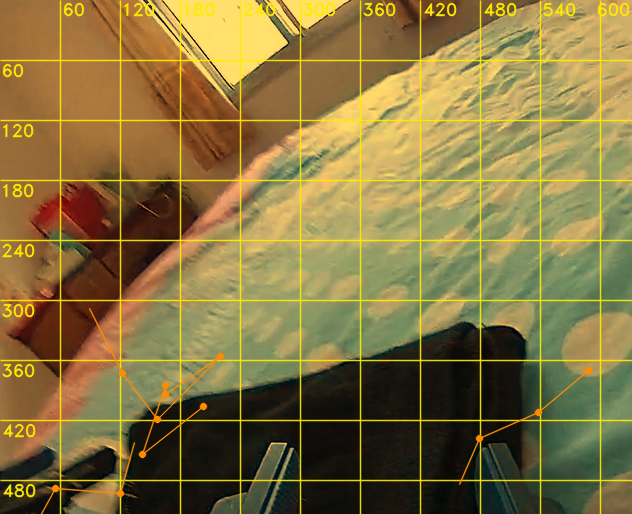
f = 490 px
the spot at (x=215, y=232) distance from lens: 40.3 inches
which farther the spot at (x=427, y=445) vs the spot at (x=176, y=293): The spot at (x=176, y=293)
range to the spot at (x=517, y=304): 8.7 inches
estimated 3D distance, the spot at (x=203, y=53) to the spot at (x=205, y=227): 71.5 inches
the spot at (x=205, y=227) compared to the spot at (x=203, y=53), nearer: The spot at (x=205, y=227)
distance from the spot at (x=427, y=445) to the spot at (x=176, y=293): 28.5 inches
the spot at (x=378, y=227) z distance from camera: 17.2 inches
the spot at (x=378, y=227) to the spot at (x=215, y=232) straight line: 25.5 inches
